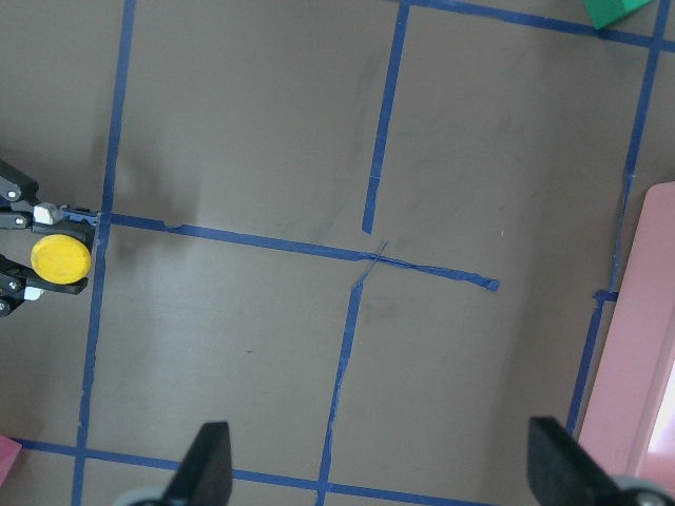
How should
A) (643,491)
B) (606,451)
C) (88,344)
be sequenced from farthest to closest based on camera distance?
(88,344)
(606,451)
(643,491)

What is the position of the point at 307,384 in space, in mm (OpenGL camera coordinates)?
(-30, -126, -475)

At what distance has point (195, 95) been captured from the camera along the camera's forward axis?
1.451 ft

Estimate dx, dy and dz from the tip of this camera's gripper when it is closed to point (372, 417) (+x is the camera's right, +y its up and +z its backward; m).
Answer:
(0.021, -0.102, -0.320)

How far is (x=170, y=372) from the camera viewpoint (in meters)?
0.471

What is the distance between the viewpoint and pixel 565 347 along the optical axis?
18.73 inches

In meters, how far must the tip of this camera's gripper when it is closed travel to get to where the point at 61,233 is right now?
0.300

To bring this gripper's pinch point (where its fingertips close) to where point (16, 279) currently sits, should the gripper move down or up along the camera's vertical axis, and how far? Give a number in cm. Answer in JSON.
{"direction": "up", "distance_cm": 4.0}

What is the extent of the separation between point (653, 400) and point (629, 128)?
0.797ft

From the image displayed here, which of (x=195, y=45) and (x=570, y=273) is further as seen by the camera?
(x=570, y=273)

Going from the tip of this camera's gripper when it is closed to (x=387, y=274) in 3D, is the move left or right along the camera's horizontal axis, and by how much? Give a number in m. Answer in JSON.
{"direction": "right", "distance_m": 0.034}

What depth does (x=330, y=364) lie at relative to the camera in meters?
0.473

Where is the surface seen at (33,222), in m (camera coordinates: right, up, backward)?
(-0.221, 0.023, -0.354)

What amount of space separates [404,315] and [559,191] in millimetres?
186

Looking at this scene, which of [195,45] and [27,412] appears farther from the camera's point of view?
[27,412]

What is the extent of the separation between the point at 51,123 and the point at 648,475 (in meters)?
0.670

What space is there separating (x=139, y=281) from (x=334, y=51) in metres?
0.279

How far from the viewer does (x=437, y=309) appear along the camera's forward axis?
1.539ft

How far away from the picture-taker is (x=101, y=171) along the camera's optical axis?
449 mm

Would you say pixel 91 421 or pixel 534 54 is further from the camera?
pixel 91 421

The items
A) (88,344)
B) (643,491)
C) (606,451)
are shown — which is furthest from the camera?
(88,344)

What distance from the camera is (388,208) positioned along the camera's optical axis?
1.500ft

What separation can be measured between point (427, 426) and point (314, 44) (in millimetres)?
376

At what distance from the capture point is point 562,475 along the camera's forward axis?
122 millimetres

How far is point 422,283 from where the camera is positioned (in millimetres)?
466

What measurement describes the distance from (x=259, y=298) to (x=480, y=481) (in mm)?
286

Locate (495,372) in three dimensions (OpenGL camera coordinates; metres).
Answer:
(0.152, -0.115, -0.477)
